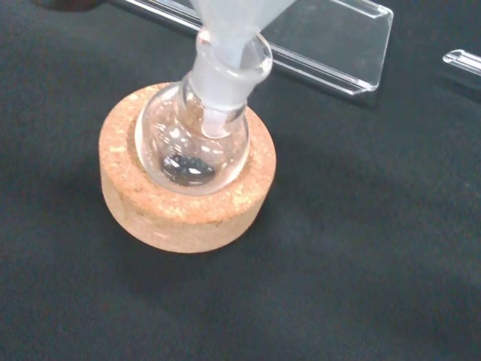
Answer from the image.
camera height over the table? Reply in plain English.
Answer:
It's 0.188 meters up.
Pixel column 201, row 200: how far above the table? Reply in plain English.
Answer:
Its height is 0.029 meters.
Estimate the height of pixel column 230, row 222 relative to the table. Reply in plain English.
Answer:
Its height is 0.024 meters.
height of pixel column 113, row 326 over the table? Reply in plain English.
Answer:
It's 0.000 meters up.
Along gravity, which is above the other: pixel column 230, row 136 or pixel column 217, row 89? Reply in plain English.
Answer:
It's pixel column 217, row 89.
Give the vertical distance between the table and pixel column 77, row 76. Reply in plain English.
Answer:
It's 0.000 meters up.
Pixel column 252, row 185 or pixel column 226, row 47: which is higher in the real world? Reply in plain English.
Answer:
It's pixel column 226, row 47.
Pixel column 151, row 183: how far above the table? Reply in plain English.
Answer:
It's 0.030 meters up.
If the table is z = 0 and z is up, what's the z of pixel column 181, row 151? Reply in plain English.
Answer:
It's 0.040 meters up.
